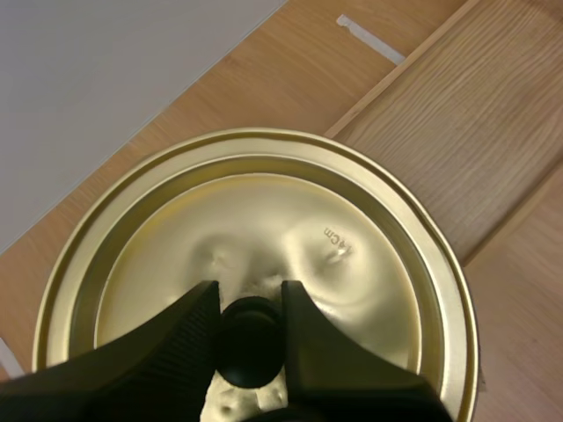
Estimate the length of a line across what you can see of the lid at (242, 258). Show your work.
Real span ≈ 15.8 cm
Edge pixels: (70, 238), (465, 286)
Span in the image = sqrt((465 - 70)^2 + (286 - 238)^2) = 398 px
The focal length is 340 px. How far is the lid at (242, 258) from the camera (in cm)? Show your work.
Depth = focal length * real span / span in the image = 340 * 15.8 / 398 = 13.5 cm
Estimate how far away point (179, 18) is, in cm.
37.5
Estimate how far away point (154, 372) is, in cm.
7.1
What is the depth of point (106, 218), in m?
0.142
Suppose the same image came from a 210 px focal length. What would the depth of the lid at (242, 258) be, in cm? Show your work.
Depth = focal length * real span / span in the image = 210 * 15.8 / 398 = 8.3 cm
